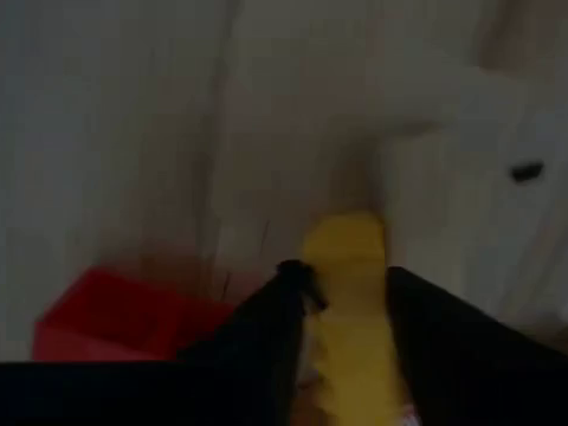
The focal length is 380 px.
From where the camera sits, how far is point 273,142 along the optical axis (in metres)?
0.13

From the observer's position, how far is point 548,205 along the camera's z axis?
5.17 inches

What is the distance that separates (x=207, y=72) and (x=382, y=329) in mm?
93

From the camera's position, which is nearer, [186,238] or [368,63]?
[368,63]

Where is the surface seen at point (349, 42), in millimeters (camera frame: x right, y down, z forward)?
(20, -53, 117)

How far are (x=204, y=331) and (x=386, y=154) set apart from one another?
8.5 cm

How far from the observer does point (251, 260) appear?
0.464 feet

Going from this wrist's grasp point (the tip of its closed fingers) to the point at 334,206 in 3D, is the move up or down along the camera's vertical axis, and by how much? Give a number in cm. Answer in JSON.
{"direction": "up", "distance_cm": 2.2}

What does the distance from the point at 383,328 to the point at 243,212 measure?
0.06 metres

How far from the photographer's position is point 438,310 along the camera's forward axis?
0.07 meters

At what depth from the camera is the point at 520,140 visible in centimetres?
12.4

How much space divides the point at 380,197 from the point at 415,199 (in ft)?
0.04

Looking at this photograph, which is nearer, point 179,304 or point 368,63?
point 368,63

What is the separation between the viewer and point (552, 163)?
126 mm

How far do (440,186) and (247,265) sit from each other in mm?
74

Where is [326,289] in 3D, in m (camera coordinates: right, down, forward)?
(0.011, 0.020, 0.102)

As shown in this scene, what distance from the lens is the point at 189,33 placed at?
0.390 ft

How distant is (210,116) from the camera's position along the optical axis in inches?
4.98

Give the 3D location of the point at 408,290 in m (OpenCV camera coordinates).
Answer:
(0.029, 0.018, 0.087)

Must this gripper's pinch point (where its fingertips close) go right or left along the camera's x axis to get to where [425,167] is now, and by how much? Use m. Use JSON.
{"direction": "right", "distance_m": 0.030}

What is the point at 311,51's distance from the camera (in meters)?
0.12

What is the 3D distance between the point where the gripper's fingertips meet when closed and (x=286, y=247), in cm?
3.6

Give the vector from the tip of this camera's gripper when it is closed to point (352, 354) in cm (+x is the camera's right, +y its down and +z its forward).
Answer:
(0.0, 2.0, -0.4)

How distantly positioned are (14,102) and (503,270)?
7.05 inches
